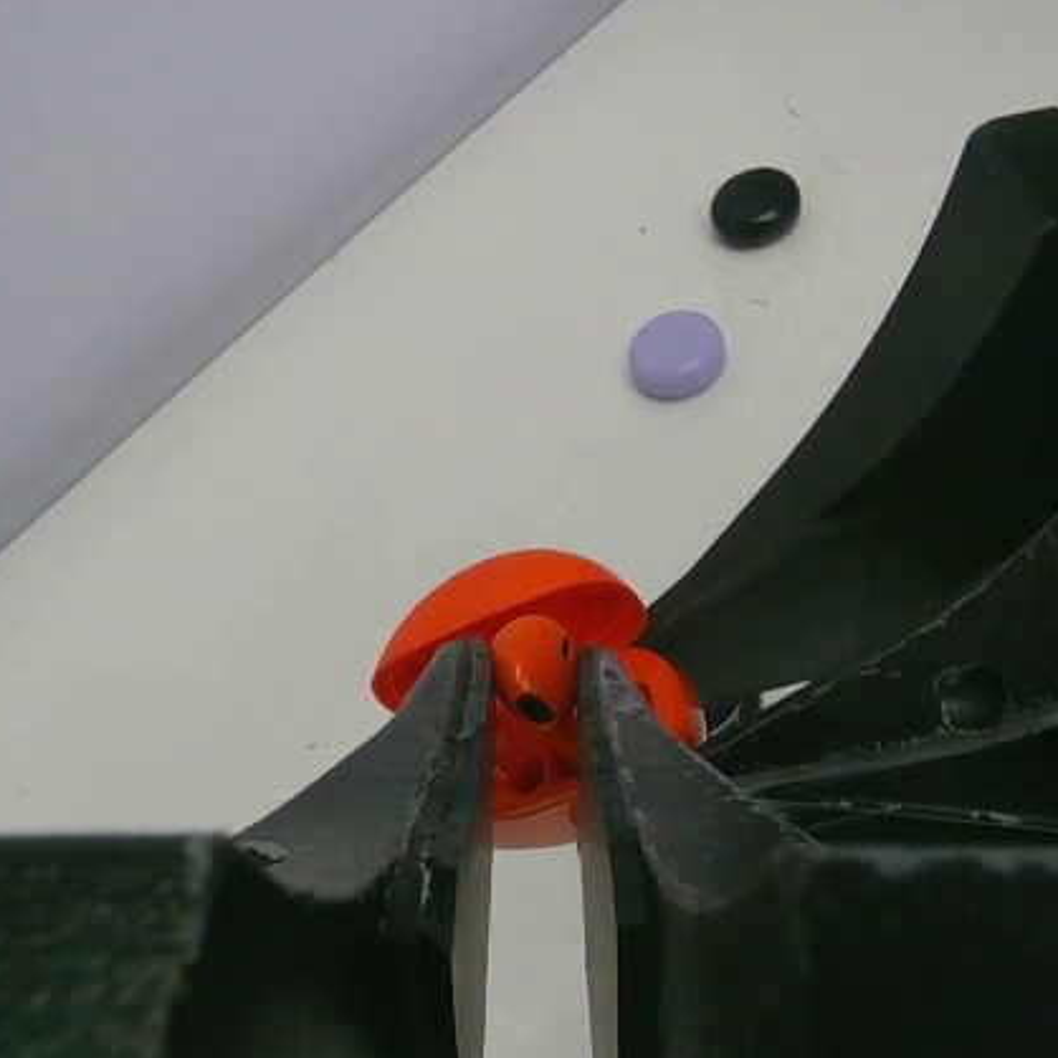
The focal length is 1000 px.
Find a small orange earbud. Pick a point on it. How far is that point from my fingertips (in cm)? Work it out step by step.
Where the fingertips would meet: pixel (538, 669), depth ≈ 14.9 cm
Small orange earbud: pixel (532, 651), depth ≈ 14.2 cm
Forward = object depth − fingertip depth = 14.2 − 14.9 = -0.7 cm
Right of the fingertips ≈ -0.1 cm
Down from the fingertips ≈ -0.3 cm
Distance = √(forward² + right² + down²) = √((-0.7)² + (-0.1)² + (-0.3)²) = 0.8 cm
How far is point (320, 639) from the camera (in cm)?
50.6
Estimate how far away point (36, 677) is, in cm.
56.5
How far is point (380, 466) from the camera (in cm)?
55.5
